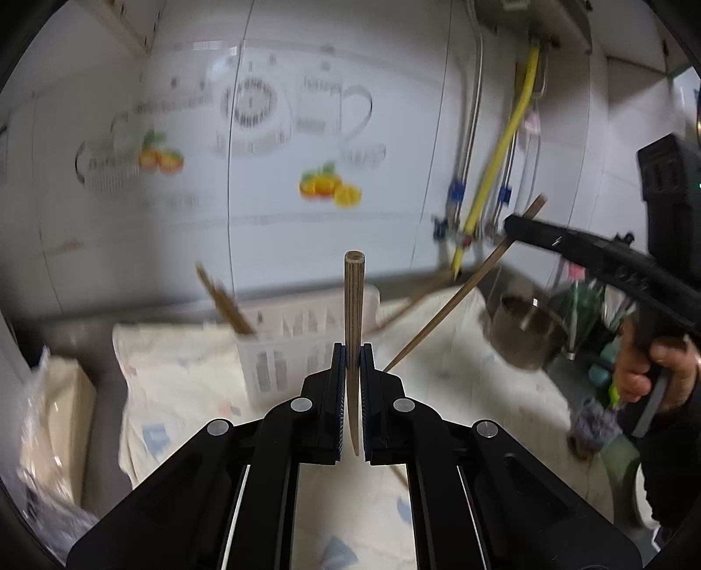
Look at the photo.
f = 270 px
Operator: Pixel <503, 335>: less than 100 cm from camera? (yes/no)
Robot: Yes.
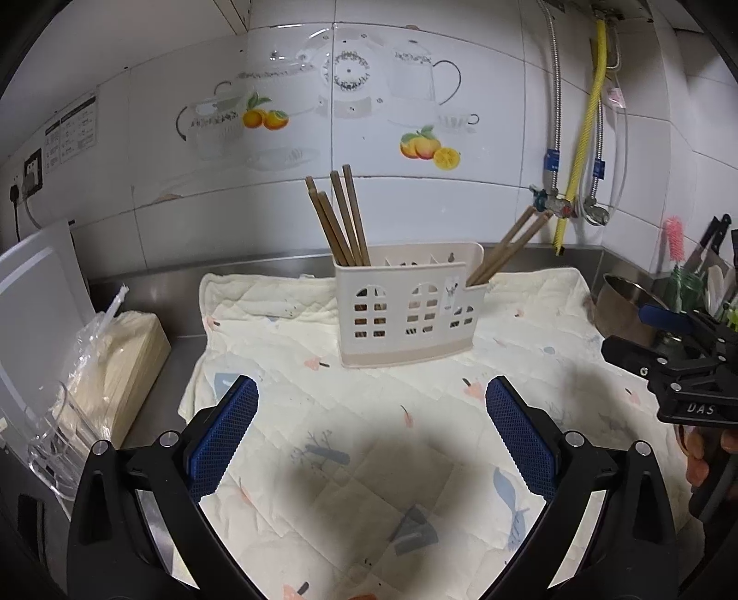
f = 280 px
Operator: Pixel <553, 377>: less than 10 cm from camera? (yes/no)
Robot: No.
